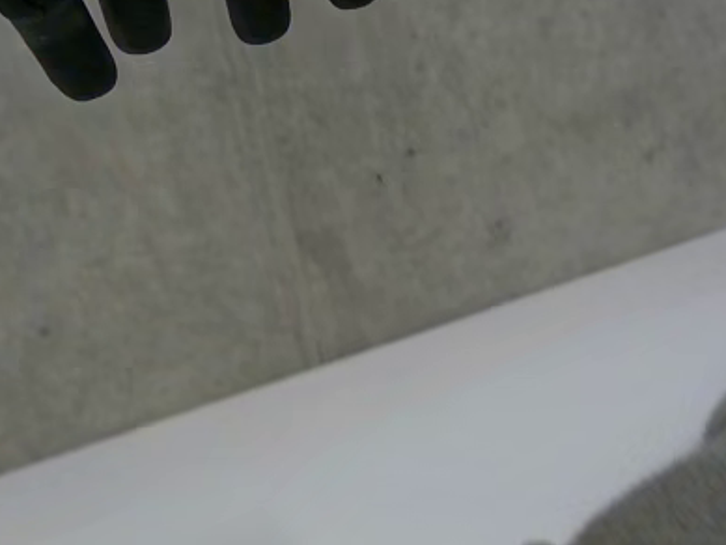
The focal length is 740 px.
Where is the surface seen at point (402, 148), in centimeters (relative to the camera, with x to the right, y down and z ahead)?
(3.6, -11.5, 67.7)

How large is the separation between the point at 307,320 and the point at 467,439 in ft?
0.829

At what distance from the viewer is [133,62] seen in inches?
23.05

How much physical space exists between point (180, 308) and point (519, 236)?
33.7cm

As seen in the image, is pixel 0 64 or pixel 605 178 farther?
pixel 605 178

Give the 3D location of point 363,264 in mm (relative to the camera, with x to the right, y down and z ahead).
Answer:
(0, -8, 673)

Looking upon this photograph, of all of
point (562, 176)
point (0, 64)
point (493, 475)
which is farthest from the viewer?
point (562, 176)

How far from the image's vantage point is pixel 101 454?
0.572 metres

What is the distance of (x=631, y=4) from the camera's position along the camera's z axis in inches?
29.76

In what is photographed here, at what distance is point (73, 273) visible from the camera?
58.3cm

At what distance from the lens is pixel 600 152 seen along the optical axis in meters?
0.758

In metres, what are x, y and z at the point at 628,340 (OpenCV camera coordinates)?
(0.197, 0.051, 0.540)

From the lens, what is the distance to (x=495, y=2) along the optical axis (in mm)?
698

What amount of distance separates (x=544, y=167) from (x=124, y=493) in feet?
1.614

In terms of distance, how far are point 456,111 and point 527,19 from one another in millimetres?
120

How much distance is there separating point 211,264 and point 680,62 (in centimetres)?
54.6

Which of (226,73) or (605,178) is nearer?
(226,73)

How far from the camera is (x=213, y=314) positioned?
627 millimetres

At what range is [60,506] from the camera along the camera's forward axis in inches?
19.36

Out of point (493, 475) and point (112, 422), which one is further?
point (112, 422)

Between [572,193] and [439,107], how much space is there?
173 mm

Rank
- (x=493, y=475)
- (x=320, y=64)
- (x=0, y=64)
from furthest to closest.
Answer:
(x=320, y=64), (x=0, y=64), (x=493, y=475)

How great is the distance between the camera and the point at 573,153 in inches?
29.39
